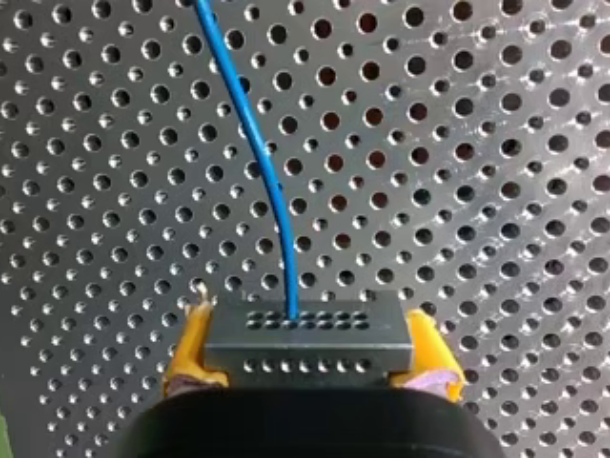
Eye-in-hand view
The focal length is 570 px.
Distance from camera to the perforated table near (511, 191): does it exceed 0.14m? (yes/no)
yes
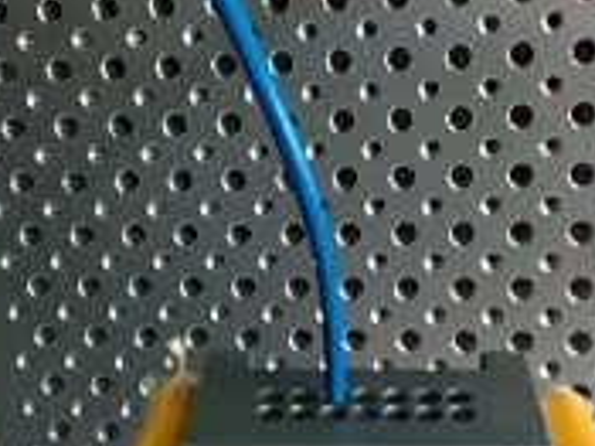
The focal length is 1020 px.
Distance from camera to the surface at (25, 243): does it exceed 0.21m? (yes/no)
yes
